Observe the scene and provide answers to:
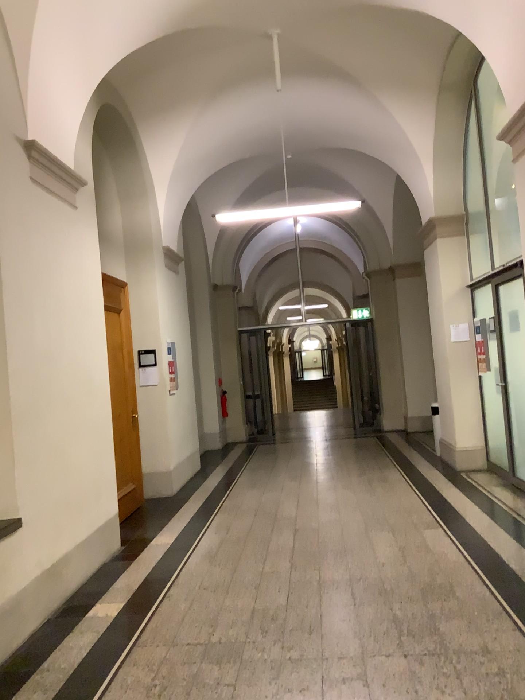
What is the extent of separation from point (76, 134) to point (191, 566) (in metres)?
3.36

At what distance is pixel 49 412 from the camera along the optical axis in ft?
12.5

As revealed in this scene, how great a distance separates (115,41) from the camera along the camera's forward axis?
4.75 metres

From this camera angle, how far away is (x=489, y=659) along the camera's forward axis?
8.93ft

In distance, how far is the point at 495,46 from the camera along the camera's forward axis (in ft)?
13.6

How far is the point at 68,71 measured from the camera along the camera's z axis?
14.1ft

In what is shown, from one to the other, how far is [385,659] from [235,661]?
2.38 feet

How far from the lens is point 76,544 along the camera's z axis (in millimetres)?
4098

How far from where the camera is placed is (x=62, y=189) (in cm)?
434

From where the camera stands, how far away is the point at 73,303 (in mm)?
4363

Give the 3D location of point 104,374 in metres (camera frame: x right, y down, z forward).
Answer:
(-1.32, 0.27, 4.90)

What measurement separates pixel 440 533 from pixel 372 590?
1224 mm

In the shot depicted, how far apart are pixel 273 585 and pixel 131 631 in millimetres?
958

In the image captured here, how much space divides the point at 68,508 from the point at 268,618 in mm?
1572

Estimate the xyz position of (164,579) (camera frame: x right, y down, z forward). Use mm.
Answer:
(-673, 1642, 4051)

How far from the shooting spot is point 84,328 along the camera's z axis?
14.9 ft

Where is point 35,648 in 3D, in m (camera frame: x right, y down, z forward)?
(-1.23, 1.66, 3.19)
